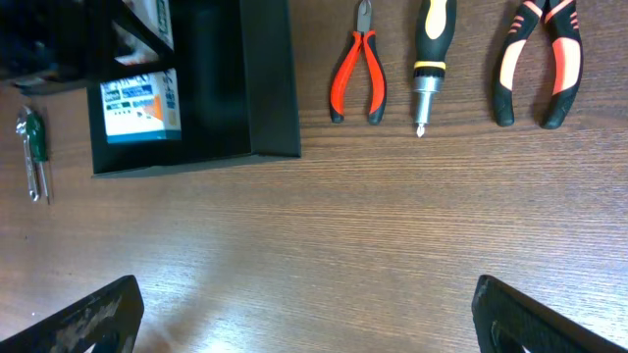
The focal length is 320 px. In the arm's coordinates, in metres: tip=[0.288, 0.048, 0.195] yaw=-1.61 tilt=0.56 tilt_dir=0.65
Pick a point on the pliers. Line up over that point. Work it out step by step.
Pliers: at (561, 15)
Going straight down, the gripper lands at: (397, 214)
Error right in the picture ~ 0.115 m
Error up in the picture ~ 0.150 m
Picture right, in the arm's axes = (cos(yaw), sin(yaw)) = (cos(-1.61), sin(-1.61)) = (-0.039, -0.999)
Picture up, in the arm's axes = (-sin(yaw), cos(yaw)) = (0.999, -0.039)
Move = error right * picture right + error up * picture up = 0.115 * (-0.039, -0.999) + 0.150 * (0.999, -0.039) = (0.145, -0.121) m
Target = tip + move = (0.288, 0.048) + (0.145, -0.121) = (0.433, -0.073) m
Length of the move = sqrt(0.145**2 + (-0.121)**2) = 0.189 m
Lined up to begin with (within 0.02 m)? 0.189 >= 0.02, so no
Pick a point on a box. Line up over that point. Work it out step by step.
Box: at (234, 67)
Going straight down, the gripper lands at: (397, 214)
Error right in the picture ~ -0.175 m
Error up in the picture ~ 0.152 m
Picture right, in the arm's axes = (cos(yaw), sin(yaw)) = (cos(-1.61), sin(-1.61)) = (-0.039, -0.999)
Picture up, in the arm's axes = (-sin(yaw), cos(yaw)) = (0.999, -0.039)
Move = error right * picture right + error up * picture up = -0.175 * (-0.039, -0.999) + 0.152 * (0.999, -0.039) = (0.159, 0.169) m
Target = tip + move = (0.288, 0.048) + (0.159, 0.169) = (0.447, 0.217) m
Length of the move = sqrt(0.159**2 + 0.169**2) = 0.232 m
Lined up to begin with (within 0.02 m)? 0.232 >= 0.02, so no
